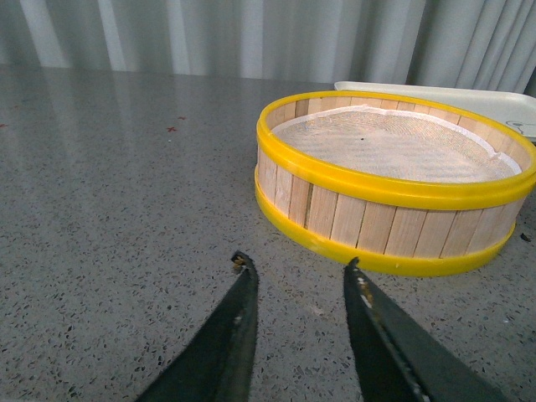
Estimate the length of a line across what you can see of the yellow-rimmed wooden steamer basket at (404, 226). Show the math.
Actual span ~ 18.0 cm
Edges: (258, 160), (521, 206)
Span in the image = sqrt((521 - 258)**2 + (206 - 160)**2) = 267 px
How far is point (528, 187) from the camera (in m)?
0.205
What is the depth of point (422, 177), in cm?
27.6
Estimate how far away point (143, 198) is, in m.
0.281
